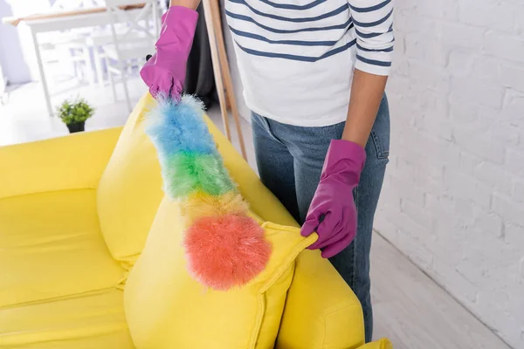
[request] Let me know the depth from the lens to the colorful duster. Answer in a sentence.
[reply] Seen from the camera, the colorful duster lies at a depth of 6.1 feet.
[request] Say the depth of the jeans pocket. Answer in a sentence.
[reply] In this image, the depth of the jeans pocket is roughly 6.4 feet.
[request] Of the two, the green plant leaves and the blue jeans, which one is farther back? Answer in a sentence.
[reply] As for the green plant leaves and the blue jeans, the farther away is the green plant leaves.
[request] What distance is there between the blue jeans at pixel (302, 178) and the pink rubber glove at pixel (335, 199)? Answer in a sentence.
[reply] Going straight from the blue jeans at pixel (302, 178) to the pink rubber glove at pixel (335, 199) covers 0.8 feet.
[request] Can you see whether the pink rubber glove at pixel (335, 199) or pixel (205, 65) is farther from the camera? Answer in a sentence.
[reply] Of the pink rubber glove at pixel (335, 199) and pixel (205, 65), the one sitting further away is pixel (205, 65).
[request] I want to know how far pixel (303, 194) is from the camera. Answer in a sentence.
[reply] From the viewpoint of this photo, pixel (303, 194) is 6.6 feet away.
